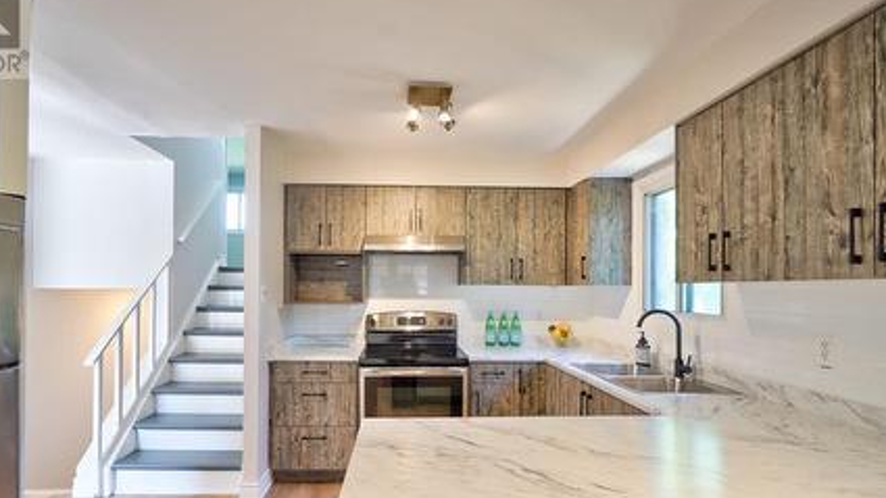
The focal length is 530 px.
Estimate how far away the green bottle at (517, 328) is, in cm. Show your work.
Opposite edges: (516, 311), (516, 346)
Real span ≈ 29.2 cm
Apparent span = 346 - 311 = 35 px
Distance from the camera = focal length × real span / apparent span = 530 × 29.2 / 35 = 442.2 cm
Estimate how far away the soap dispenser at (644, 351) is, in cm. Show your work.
Opposite edges: (643, 331), (643, 368)
Real span ≈ 23.0 cm
Apparent span = 368 - 331 = 37 px
Distance from the camera = focal length × real span / apparent span = 530 × 23.0 / 37 = 329.5 cm
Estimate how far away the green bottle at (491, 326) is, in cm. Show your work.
Opposite edges: (490, 310), (490, 346)
Real span ≈ 29.6 cm
Apparent span = 346 - 310 = 36 px
Distance from the camera = focal length × real span / apparent span = 530 × 29.6 / 36 = 435.8 cm
